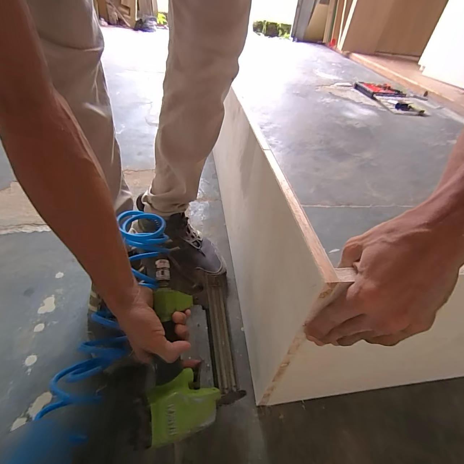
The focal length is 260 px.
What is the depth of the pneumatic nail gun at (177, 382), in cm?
42.2
